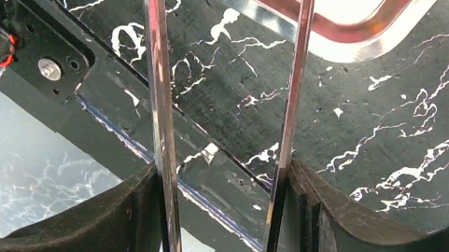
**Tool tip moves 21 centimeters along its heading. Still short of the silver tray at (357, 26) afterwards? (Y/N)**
N

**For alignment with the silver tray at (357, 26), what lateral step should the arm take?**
7 centimeters to the right

